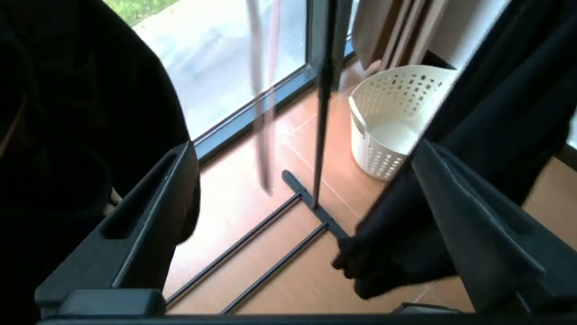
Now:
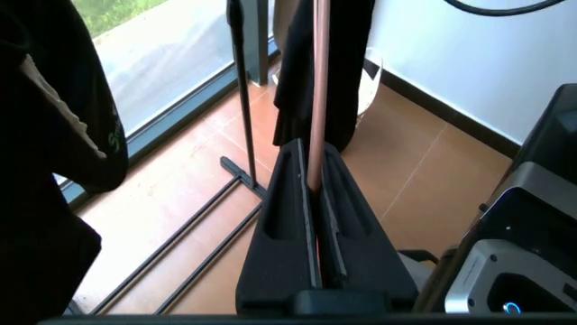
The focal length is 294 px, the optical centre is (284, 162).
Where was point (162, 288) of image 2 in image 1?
[217, 299]
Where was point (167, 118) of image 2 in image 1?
[233, 123]
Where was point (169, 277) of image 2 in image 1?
[224, 290]
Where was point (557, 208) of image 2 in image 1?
out of view
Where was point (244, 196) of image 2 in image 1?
[303, 216]
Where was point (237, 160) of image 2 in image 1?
[300, 176]
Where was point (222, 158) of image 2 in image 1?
[284, 171]
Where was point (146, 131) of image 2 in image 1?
[212, 135]
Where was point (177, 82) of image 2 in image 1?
[245, 87]
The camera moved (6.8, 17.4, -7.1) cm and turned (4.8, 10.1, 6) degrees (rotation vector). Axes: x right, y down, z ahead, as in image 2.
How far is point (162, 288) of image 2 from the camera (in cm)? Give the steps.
Match in image 1: (217, 299)
Lens distortion: small
Without the rotation = (217, 299) rotated by (-4.8, -10.1, -6) degrees = (173, 349)
Disparity in y = 349 - 288 = 61 px
Pixels from centre = 349 - 162 = 187 px
Depth = (focal length * move down - pixels from centre * move ahead) / disparity = (294 * 17.4 - 187 * (-7.1)) / 61 = (5115.6 - (-1327.7)) / 61 = 6443.3 / 61 = 105.6 cm
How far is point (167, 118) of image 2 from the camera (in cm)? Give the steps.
Match in image 1: (233, 123)
Lens distortion: small
Without the rotation = (233, 123) rotated by (-4.8, -10.1, -6) degrees = (175, 155)
Disparity in y = 155 - 118 = 37 px
Pixels from centre = 155 - 162 = -7 px
Depth = (focal length * move down - pixels from centre * move ahead) / disparity = (294 * 17.4 - (-7) * (-7.1)) / 37 = (5115.6 - 49.7) / 37 = 5065.9 / 37 = 136.9 cm
